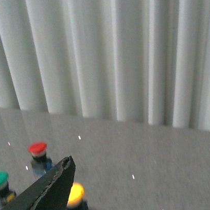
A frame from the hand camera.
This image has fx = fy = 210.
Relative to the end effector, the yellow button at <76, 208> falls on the left.
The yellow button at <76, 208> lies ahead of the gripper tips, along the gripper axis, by 11.6 cm.
